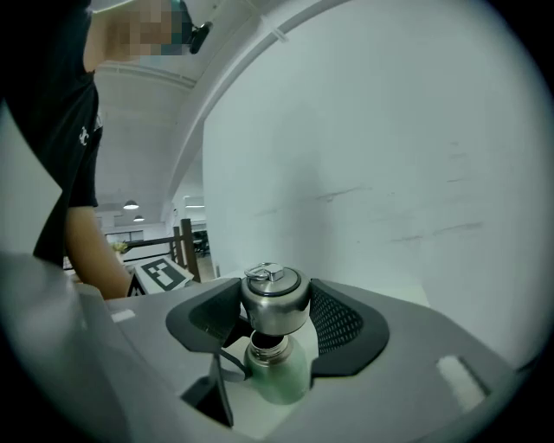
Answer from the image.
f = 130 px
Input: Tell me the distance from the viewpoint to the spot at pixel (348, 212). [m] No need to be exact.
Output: About 0.34 m.
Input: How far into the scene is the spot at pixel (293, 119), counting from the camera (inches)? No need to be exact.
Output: Somewhere near 17 in.
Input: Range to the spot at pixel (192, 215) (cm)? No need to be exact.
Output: The spot at pixel (192, 215) sits about 420 cm away.
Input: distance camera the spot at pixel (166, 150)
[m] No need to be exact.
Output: The spot at pixel (166, 150) sits about 1.81 m away.
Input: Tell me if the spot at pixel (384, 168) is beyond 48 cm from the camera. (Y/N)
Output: N.
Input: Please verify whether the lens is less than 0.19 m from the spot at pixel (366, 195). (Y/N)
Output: N.
